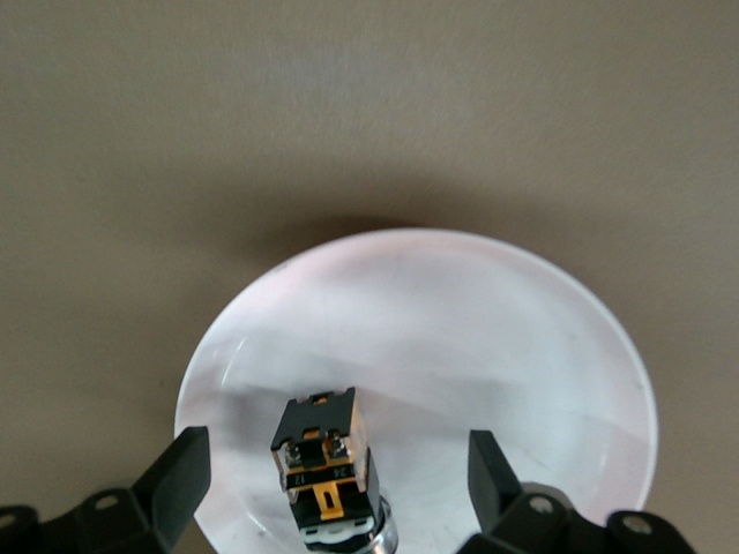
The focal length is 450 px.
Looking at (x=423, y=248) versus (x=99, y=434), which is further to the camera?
(x=99, y=434)

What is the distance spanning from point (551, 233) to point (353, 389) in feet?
0.324

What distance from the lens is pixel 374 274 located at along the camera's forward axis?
0.549 feet

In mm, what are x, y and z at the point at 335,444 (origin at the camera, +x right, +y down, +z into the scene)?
(-13, 58, 156)

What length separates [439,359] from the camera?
0.589 ft

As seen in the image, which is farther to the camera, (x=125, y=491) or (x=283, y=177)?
(x=283, y=177)

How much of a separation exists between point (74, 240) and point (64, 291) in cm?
2.3

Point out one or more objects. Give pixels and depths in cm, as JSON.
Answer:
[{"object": "orange switch", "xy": [330, 474], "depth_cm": 15.7}, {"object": "pale pink plate", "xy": [462, 335], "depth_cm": 17.6}]

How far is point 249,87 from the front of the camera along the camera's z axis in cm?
15.8

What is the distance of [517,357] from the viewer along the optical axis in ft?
0.580

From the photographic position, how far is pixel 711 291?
173mm

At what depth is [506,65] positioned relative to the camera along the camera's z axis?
154 millimetres

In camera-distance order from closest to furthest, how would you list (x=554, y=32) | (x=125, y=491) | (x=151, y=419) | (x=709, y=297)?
(x=125, y=491)
(x=554, y=32)
(x=709, y=297)
(x=151, y=419)

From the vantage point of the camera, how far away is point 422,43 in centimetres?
15.3

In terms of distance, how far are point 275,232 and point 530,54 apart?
0.364 ft

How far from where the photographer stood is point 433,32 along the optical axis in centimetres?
15.2

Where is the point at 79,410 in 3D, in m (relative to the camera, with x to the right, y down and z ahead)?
(-0.130, 0.058, 0.196)

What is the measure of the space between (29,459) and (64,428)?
0.084 ft
